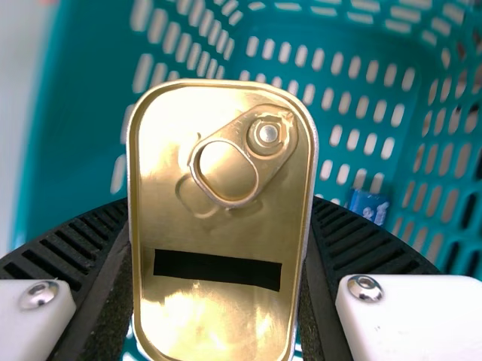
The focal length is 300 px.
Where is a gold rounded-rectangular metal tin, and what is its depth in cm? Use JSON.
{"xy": [219, 230], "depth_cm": 9.5}
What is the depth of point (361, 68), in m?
0.302
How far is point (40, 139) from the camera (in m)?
0.134
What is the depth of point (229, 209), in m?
0.094
